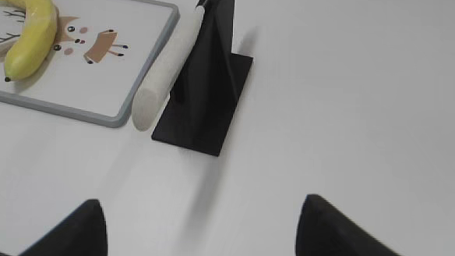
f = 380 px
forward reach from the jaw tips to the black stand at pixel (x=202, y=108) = 285 mm.
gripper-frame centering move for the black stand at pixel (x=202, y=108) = Right by 4 mm, down by 56 mm.
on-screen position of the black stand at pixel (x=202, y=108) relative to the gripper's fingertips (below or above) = Above.
